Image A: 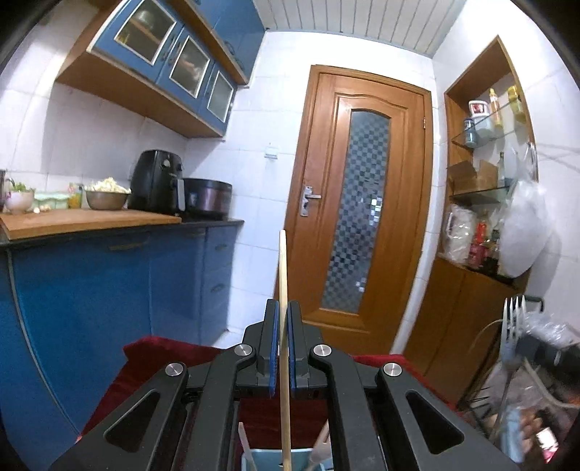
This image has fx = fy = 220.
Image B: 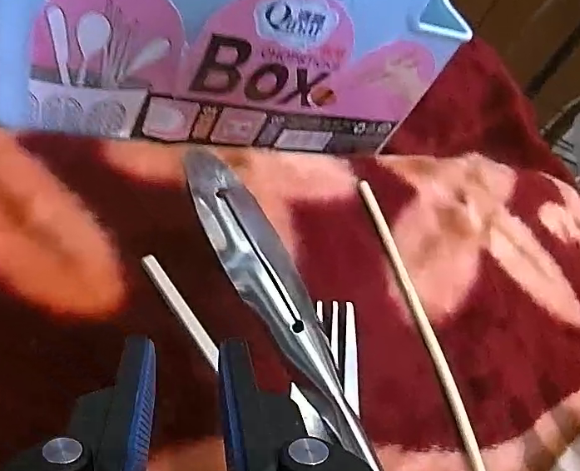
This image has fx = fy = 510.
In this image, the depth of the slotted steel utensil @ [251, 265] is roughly 170 mm.
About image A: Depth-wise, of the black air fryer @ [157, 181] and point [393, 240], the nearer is the black air fryer @ [157, 181].
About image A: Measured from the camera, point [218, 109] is 1118 mm away.
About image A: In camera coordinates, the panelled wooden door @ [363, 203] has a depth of 1254 mm.
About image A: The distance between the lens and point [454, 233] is 935 mm.
